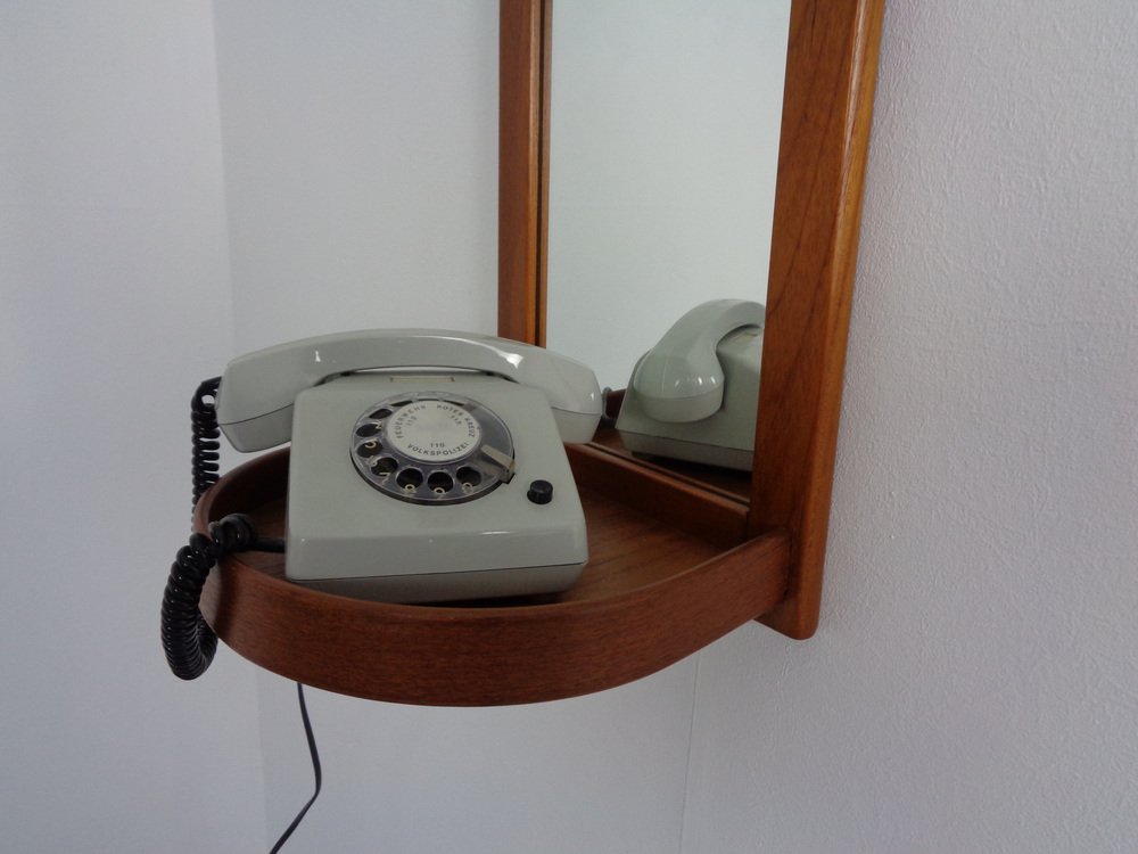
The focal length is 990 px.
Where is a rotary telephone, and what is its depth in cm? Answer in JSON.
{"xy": [397, 469], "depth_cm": 53.9}
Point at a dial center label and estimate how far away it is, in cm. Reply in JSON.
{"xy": [434, 432], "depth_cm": 56.0}
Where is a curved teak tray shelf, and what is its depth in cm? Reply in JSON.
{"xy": [513, 638], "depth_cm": 47.5}
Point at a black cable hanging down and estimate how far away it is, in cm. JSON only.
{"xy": [200, 550], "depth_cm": 52.0}
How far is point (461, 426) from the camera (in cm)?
56.7
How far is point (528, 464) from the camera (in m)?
0.56
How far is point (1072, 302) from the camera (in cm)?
47.6
